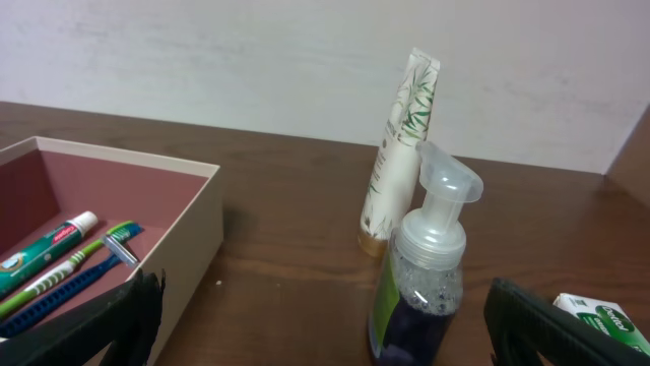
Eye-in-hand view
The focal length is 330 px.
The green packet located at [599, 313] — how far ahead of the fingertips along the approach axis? 14.0 cm
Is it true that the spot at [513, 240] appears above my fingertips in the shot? Yes
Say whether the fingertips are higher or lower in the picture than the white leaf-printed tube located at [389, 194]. Lower
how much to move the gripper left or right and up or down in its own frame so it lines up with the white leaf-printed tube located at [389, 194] Right by 6.4 cm, then down by 7.3 cm
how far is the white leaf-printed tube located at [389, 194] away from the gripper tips 23.4 cm
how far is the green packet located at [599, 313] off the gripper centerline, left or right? Right by 24.0 cm
